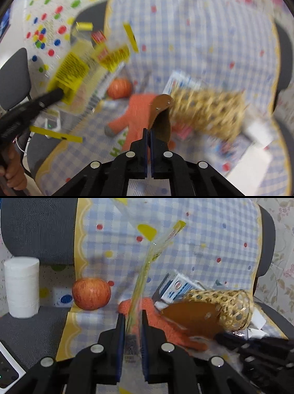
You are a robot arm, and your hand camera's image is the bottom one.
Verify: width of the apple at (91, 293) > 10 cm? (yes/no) No
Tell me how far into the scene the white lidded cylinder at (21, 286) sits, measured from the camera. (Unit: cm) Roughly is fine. 24 cm
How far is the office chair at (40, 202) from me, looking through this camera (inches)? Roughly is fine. 10 in
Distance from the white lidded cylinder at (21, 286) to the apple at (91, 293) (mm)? 136 mm
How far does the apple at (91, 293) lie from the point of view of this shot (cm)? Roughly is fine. 31 cm
